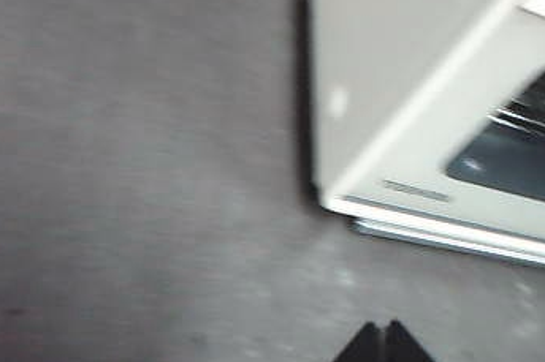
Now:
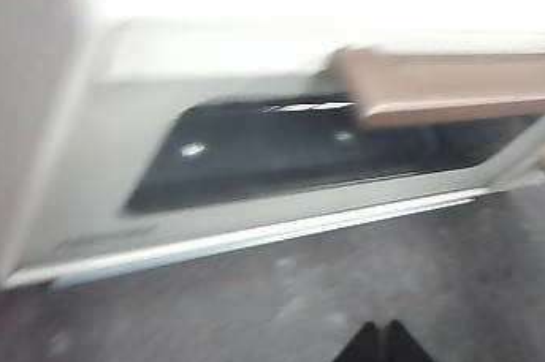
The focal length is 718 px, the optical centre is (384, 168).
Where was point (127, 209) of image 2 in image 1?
[447, 167]
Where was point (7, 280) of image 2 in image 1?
[332, 202]
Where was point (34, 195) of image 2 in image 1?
[406, 114]
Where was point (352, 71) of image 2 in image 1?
out of view
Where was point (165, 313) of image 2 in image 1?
[426, 289]
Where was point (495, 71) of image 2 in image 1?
out of view
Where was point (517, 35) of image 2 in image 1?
out of view
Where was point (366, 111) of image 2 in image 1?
out of view
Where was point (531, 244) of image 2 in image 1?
out of view
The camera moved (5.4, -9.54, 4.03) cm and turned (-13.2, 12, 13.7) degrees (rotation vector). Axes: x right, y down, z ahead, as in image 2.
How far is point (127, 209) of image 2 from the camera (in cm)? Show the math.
In image 1: (447, 167)
Lens distortion: small
Without the rotation = (447, 167) rotated by (13.2, -12, -13.7) degrees = (274, 2)
Shift in y = 2 − 209 = -207 px
Pixels from centre = 2 − 168 = -166 px
Depth = (focal length × move down − pixels from centre × move ahead) ÷ shift = (718 × (-9.54) − (-166) × 4.03) ÷ (-207) = (-6849.72 − (-668.98)) ÷ (-207) = -6180.74 ÷ (-207) = 29.9 cm
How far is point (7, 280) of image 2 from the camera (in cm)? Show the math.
In image 1: (332, 202)
Lens distortion: small
Without the rotation = (332, 202) rotated by (13.2, -12, -13.7) degrees = (165, 65)
Shift in y = 65 − 280 = -215 px
Pixels from centre = 65 − 168 = -103 px
Depth = (focal length × move down − pixels from centre × move ahead) ÷ shift = (718 × (-9.54) − (-103) × 4.03) ÷ (-215) = (-6849.72 − (-415.09)) ÷ (-215) = -6434.63 ÷ (-215) = 29.9 cm
